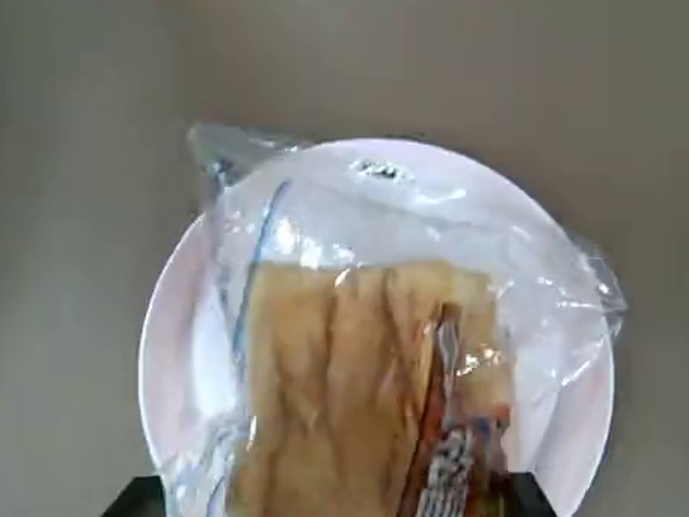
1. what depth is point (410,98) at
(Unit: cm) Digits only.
25.0
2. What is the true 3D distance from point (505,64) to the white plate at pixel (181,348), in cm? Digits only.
18.2
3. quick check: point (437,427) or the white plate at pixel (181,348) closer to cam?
point (437,427)
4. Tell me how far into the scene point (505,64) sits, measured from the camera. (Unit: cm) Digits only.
24.7
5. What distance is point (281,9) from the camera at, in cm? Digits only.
26.0
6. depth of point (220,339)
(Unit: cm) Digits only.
24.6
